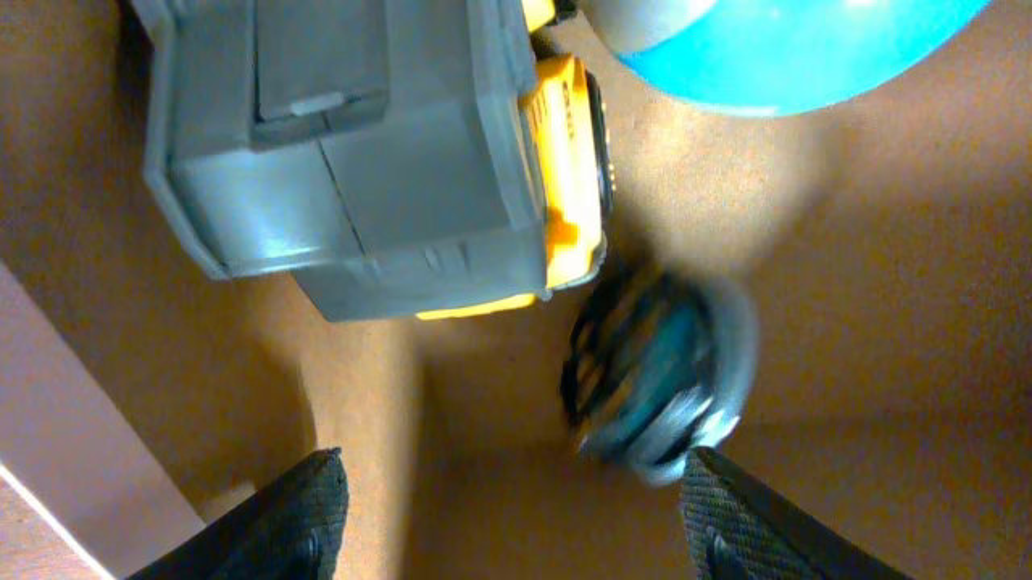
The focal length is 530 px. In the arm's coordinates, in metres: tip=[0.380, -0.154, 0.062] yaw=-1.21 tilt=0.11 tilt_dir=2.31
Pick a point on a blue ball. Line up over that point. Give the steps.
Blue ball: at (768, 57)
Going straight down, the gripper lands at: (540, 295)
Error right in the image ≈ 0.032 m
Error up in the image ≈ 0.069 m
Image right, in the arm's axes = (cos(yaw), sin(yaw)) = (cos(-1.21), sin(-1.21)) = (0.353, -0.936)
Image up, in the arm's axes = (-sin(yaw), cos(yaw)) = (0.936, 0.353)
Move = error right × image right + error up × image up = 0.032 × (0.353, -0.936) + 0.069 × (0.936, 0.353) = (0.076, -0.006) m
New position = tip + move = (0.380, -0.154) + (0.076, -0.006) = (0.456, -0.160) m
Distance to move = √(0.076² + (-0.006)²) = 0.076 m
Lined up to begin with (within 0.02 m)? 0.076 ≥ 0.02, so no
